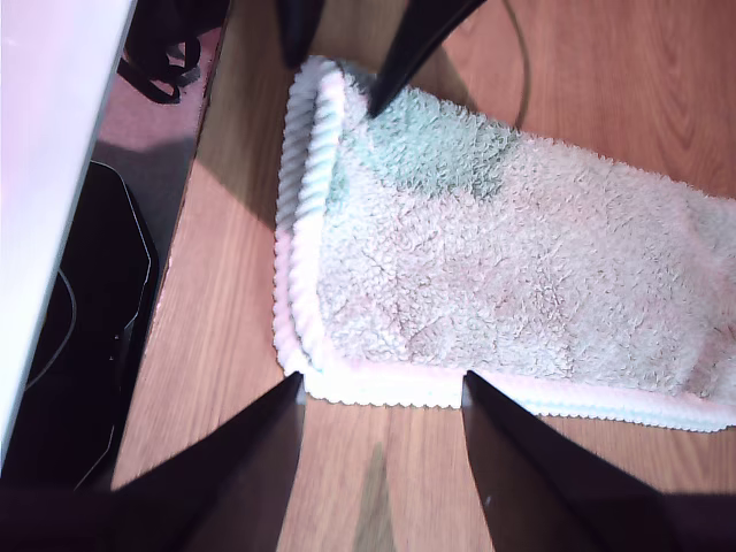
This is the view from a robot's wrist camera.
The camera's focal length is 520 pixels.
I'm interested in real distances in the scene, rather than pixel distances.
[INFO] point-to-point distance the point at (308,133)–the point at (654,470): 23.4 centimetres.
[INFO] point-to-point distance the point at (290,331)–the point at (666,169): 26.3 centimetres.
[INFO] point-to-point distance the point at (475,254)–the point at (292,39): 11.7 centimetres.
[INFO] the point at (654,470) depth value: 26.3 centimetres.
